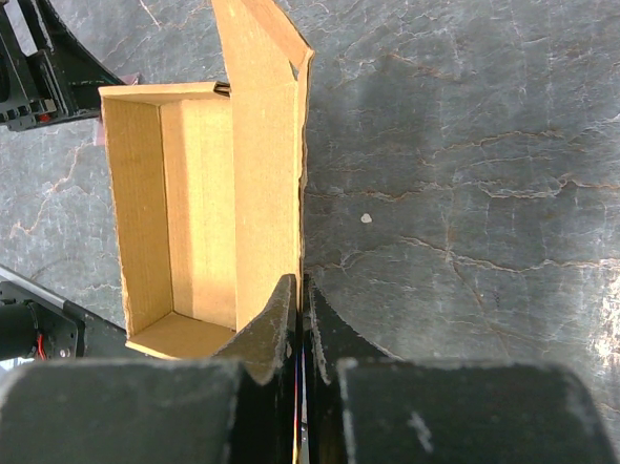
The range offset of the spot at (155,12) beyond the spot at (112,189) is 0.115 meters.
The range offset of the spot at (41,168) beyond the spot at (494,53) is 0.271 meters.
The range offset of the spot at (335,291) beyond the spot at (618,375) is 0.081 meters.
Seen from the camera, the spot at (617,329) lies at a depth of 0.195 meters.
The distance of the spot at (155,12) from the spot at (617,329) is about 0.430 meters.
